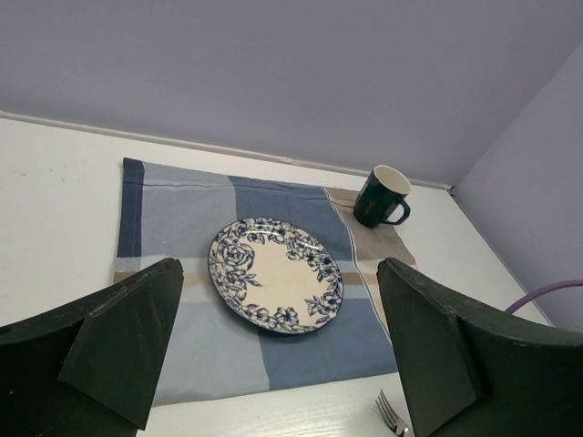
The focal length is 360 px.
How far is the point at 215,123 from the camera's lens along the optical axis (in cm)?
72.2

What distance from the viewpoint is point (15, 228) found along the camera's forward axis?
17.80 inches

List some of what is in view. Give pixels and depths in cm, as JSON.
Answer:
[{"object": "fork tines", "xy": [390, 412], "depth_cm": 46.0}, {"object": "mug", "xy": [382, 197], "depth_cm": 67.9}, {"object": "plate", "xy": [276, 276], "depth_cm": 54.9}]

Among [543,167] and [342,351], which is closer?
[342,351]

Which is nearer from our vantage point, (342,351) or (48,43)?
(342,351)

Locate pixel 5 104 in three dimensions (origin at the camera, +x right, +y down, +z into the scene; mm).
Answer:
(-490, -203, 600)

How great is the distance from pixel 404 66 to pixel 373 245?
0.374 meters

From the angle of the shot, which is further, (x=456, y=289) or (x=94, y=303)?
(x=456, y=289)

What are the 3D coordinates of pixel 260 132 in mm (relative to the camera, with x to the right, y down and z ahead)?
(-71, -195, 763)

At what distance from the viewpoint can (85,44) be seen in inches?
22.13

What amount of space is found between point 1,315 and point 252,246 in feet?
1.053

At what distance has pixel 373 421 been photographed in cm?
44.8

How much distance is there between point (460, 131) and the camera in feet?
2.950

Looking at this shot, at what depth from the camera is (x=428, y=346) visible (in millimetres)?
97

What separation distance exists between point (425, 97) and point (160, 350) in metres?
0.822

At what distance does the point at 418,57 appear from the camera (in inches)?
28.31

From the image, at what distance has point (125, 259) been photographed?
1.555ft

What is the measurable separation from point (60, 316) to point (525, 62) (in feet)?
3.227
